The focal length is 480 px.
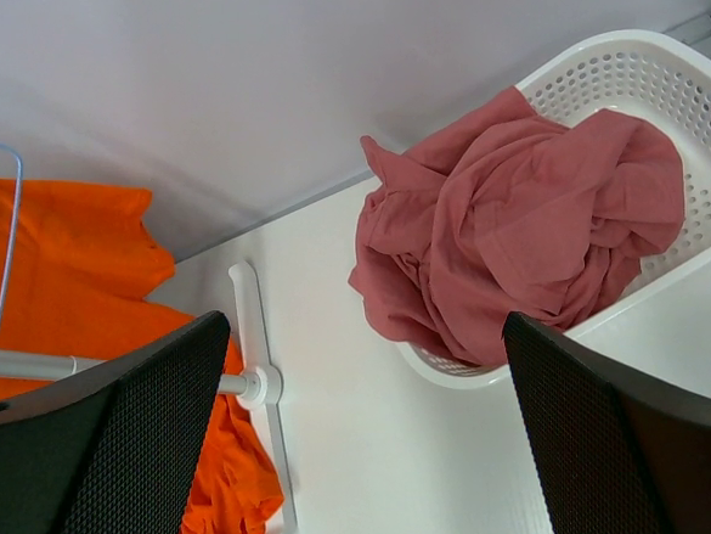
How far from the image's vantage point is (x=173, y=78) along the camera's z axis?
0.483m

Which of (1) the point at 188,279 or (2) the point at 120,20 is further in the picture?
(1) the point at 188,279

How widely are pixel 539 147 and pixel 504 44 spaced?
149 mm

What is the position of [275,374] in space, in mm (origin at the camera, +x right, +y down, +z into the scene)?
(-104, 138, 622)

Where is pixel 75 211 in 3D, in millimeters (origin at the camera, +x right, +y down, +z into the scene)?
(-317, -64, 545)

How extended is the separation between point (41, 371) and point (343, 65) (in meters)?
0.401

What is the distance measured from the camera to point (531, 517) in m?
0.424

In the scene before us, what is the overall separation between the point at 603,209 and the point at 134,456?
39.3cm

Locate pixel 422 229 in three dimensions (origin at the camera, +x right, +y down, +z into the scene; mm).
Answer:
(67, -38, 475)

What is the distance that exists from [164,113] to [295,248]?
0.245 meters

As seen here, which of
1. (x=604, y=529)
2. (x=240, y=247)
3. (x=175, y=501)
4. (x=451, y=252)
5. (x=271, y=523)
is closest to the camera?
(x=604, y=529)

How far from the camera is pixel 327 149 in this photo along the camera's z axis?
2.012 feet

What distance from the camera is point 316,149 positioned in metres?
0.611

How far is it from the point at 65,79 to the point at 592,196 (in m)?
0.503

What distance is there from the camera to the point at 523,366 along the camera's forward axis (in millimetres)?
132

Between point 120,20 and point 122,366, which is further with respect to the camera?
point 120,20

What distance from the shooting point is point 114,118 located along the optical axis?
20.54 inches

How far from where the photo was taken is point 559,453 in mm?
106

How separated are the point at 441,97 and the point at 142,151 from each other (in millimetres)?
363

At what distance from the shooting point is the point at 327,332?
1.992 ft

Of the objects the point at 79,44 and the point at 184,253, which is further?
the point at 184,253

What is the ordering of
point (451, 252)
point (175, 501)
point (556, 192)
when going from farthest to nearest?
point (451, 252)
point (556, 192)
point (175, 501)

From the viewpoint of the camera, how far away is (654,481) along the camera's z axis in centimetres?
7.0
